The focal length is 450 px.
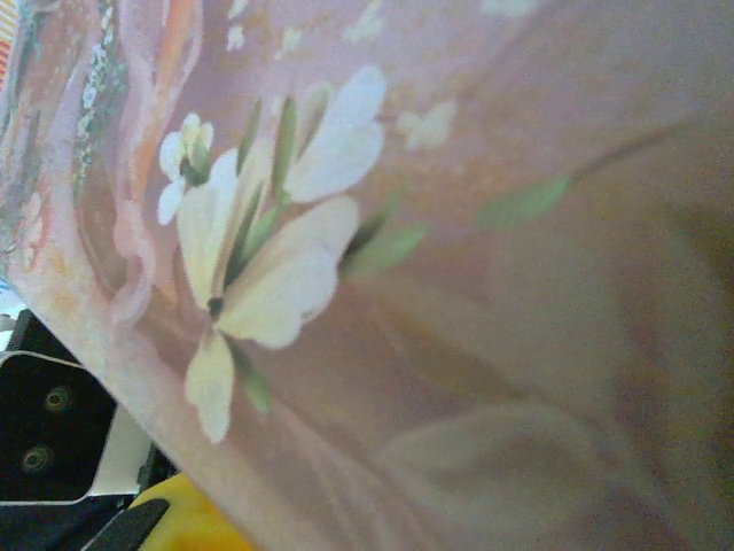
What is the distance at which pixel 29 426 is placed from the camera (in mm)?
135

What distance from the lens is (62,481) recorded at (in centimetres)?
14.5

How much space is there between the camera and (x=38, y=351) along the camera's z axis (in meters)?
0.14

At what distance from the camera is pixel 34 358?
0.441 feet

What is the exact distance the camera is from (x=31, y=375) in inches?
5.28

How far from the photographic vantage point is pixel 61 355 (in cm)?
14.1

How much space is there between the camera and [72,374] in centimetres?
14.4
